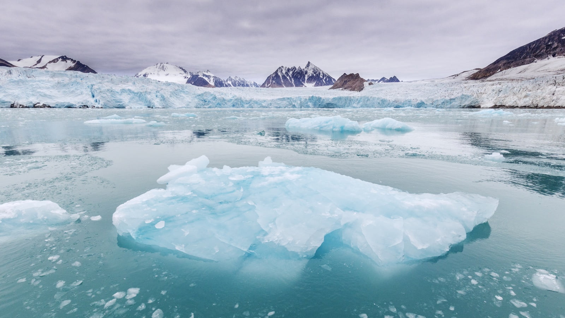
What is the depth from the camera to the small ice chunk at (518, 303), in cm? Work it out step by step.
Edge pixels: (510, 300), (526, 307)
True size across the line of sight ≈ 12.8 cm
Size in the image = √((526 − 510)² + (307 − 300)²) = 17 px
Focal length ≈ 260 px
Depth = focal length × true size / size in the image = 260 × 12.8 / 17 = 195.8 cm
